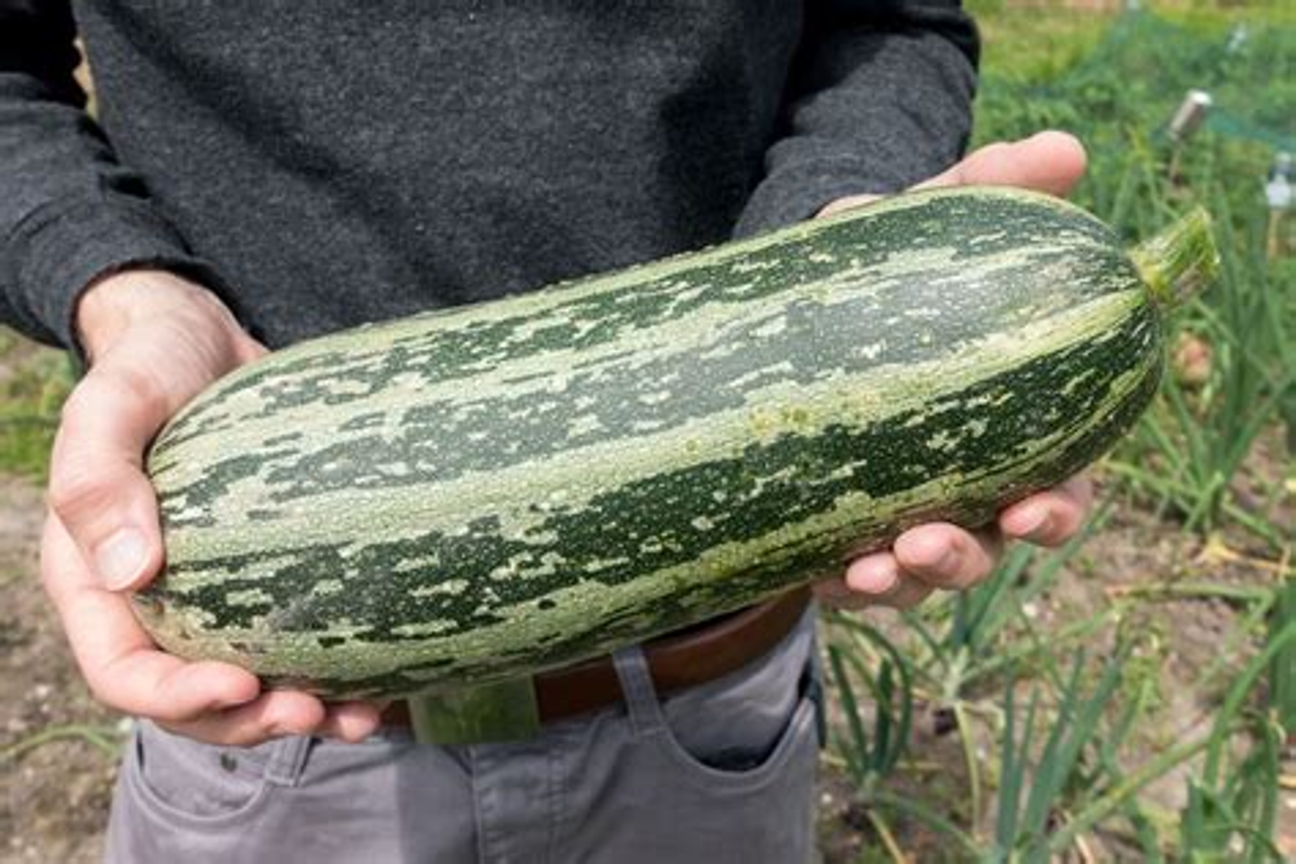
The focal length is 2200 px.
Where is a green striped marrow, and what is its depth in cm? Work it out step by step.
Position in the image: (646, 444)
Edges: (138, 600), (1212, 263)
Size in the image = √((1212 − 138)² + (600 − 263)²) = 1126 px
Physical size ≈ 44.9 cm
Depth = focal length × physical size / size in the image = 2200 × 44.9 / 1126 = 87.7 cm
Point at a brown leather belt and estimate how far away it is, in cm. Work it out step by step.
Position in the image: (663, 660)
Edges: (384, 720), (799, 616)
Size in the image = √((799 − 384)² + (720 − 616)²) = 428 px
Physical size ≈ 20.0 cm
Depth = focal length × physical size / size in the image = 2200 × 20.0 / 428 = 102.8 cm
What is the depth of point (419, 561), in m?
0.86
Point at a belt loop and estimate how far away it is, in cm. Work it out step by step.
Position in the image: (638, 690)
Edges: (627, 649), (652, 734)
Size in the image = √((652 − 627)² + (734 − 649)²) = 89 px
Physical size ≈ 4.1 cm
Depth = focal length × physical size / size in the image = 2200 × 4.1 / 89 = 101.3 cm
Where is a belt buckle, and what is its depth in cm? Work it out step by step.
Position in the image: (477, 712)
Edges: (411, 720), (537, 706)
Size in the image = √((537 − 411)² + (720 − 706)²) = 127 px
Physical size ≈ 5.6 cm
Depth = focal length × physical size / size in the image = 2200 × 5.6 / 127 = 97.0 cm
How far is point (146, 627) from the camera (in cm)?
89.4
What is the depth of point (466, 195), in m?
1.00
